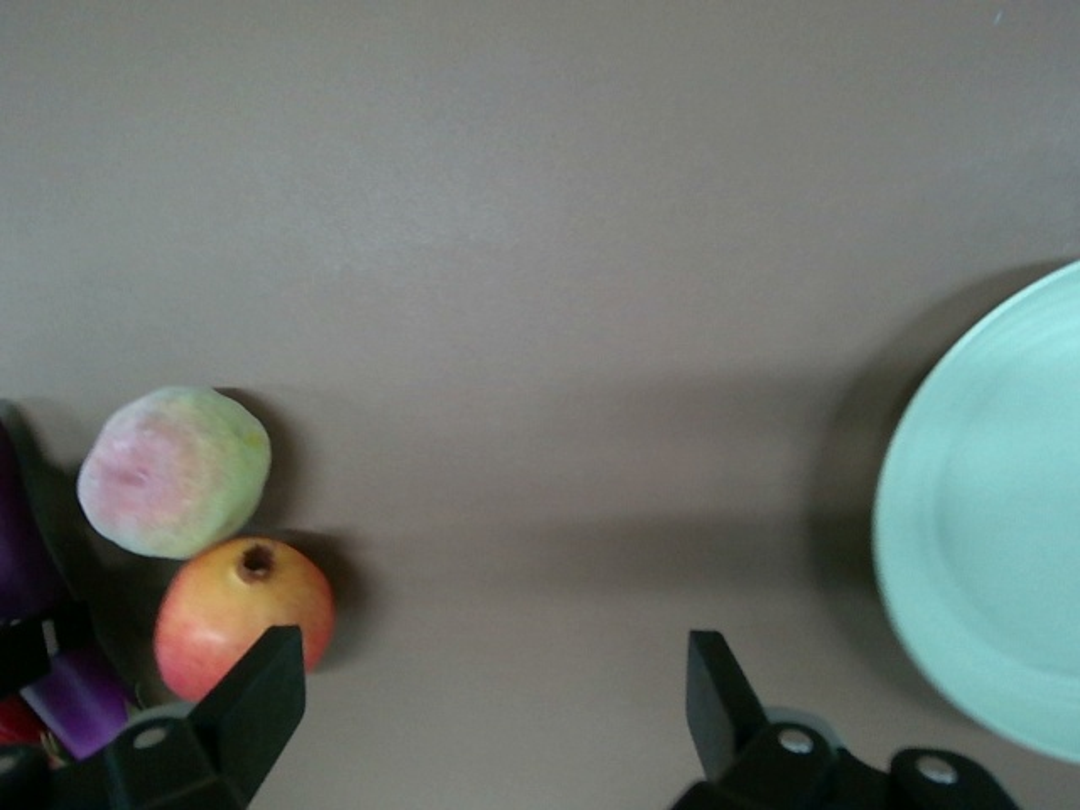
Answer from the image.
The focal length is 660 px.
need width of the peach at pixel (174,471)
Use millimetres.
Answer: Probably around 73 mm.
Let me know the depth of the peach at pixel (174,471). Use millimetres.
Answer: Its depth is about 279 mm.
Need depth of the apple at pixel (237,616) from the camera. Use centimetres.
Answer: Its depth is about 27.9 cm.
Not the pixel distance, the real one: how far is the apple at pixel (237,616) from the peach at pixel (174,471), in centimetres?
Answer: It's about 6.8 cm.
